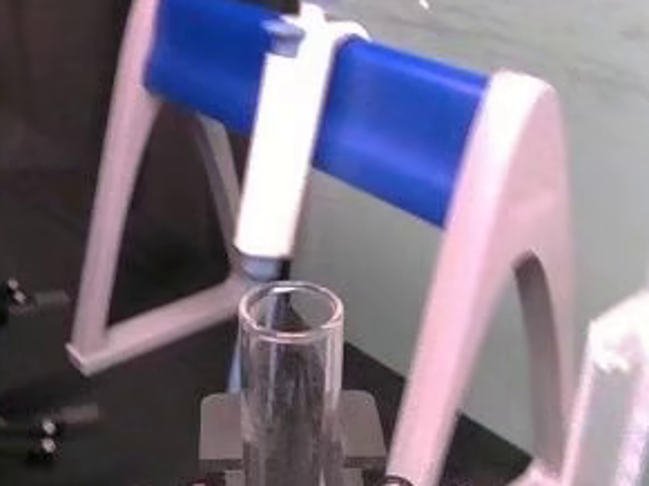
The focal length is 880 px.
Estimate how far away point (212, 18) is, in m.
0.515
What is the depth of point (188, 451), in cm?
55.7
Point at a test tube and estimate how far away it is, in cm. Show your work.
Position in the image: (295, 440)
Endpoints: (244, 440), (337, 440)
Span in the image = 337 - 244 = 93 px
True span ≈ 1.5 cm
Distance = focal length * true span / span in the image = 880 * 1.5 / 93 = 14.2 cm
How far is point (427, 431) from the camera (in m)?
0.389
